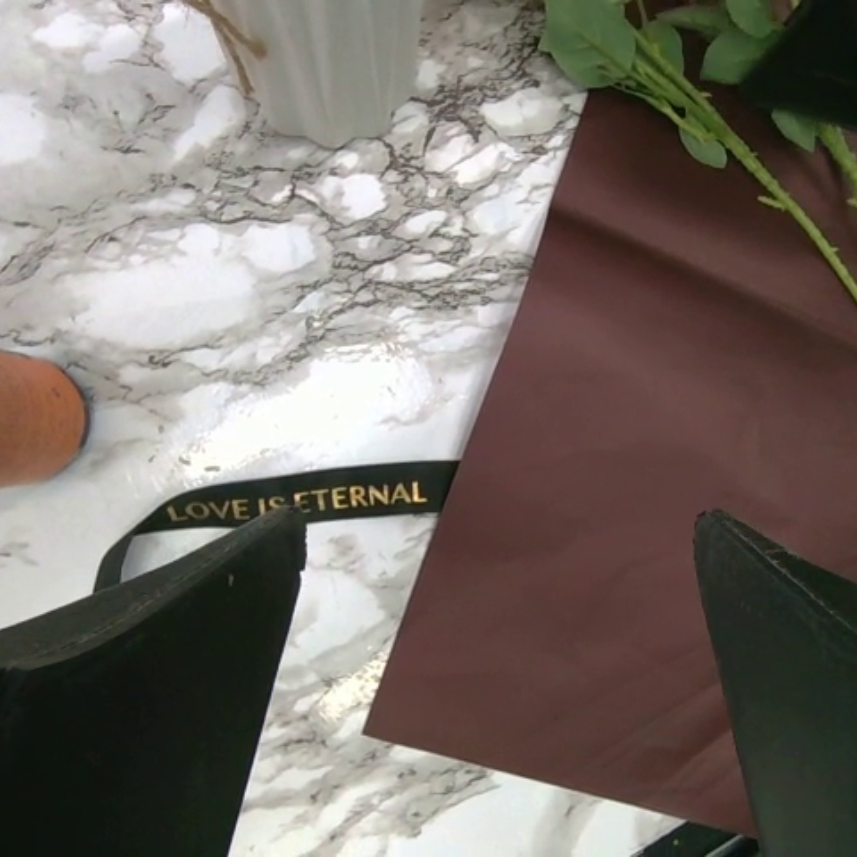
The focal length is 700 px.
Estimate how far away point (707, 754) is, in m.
0.367
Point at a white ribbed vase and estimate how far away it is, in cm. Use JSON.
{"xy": [336, 70], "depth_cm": 25.5}
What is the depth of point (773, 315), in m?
0.370
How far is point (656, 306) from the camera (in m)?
0.357
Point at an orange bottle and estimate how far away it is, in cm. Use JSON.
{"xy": [18, 411], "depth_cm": 24.4}
